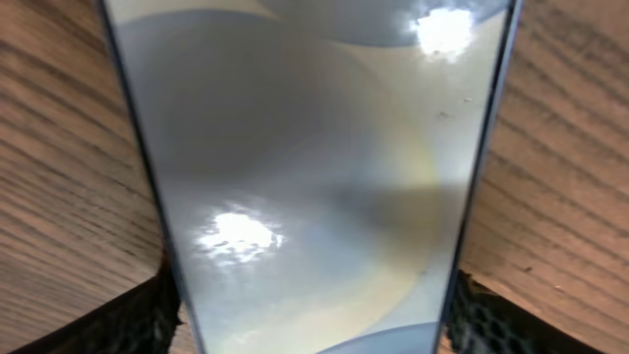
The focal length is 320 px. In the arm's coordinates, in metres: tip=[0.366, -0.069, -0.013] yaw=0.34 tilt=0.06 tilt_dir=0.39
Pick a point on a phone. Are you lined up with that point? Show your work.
Phone: pixel (313, 103)
Going straight down, the gripper lands at: (312, 290)
Offset right in the picture ≈ -0.001 m
Offset up in the picture ≈ 0.055 m
Picture right, in the arm's axes = (cos(yaw), sin(yaw)) = (cos(0.34), sin(0.34)) = (0.943, 0.333)
Picture up, in the arm's axes = (-sin(yaw), cos(yaw)) = (-0.333, 0.943)
Move = offset right × picture right + offset up × picture up = -0.001 × (0.943, 0.333) + 0.055 × (-0.333, 0.943) = (-0.019, 0.052) m
Target = tip + move = (0.366, -0.069) + (-0.019, 0.052) = (0.347, -0.017) m
Distance to move = √((-0.019)² + 0.052²) = 0.055 m
Lined up (within 0.02 m)? 0.055 ≥ 0.02, so no
